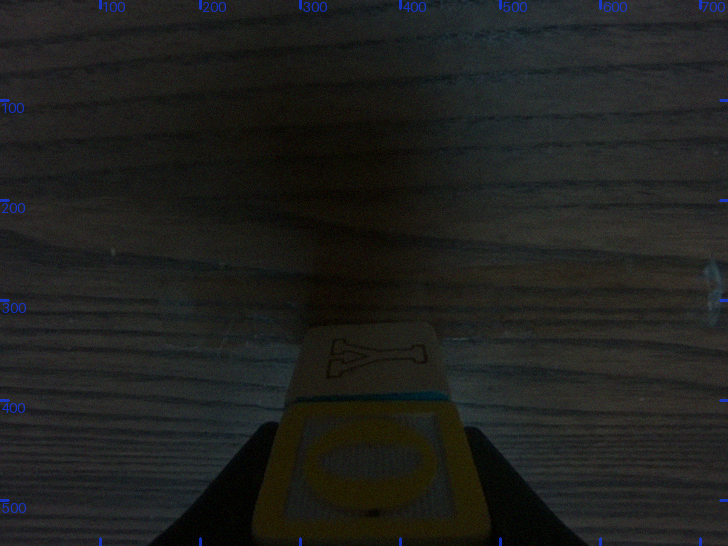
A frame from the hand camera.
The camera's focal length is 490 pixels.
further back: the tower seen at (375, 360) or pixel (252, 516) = tower seen at (375, 360)
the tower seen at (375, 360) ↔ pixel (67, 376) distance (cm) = 7.7
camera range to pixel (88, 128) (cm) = 10.4
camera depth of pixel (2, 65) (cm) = 10.1
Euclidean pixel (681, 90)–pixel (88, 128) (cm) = 12.4
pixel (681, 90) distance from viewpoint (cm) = 9.9
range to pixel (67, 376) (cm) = 12.2
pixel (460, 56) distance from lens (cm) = 9.8
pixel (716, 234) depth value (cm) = 10.7
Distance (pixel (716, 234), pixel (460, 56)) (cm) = 7.1
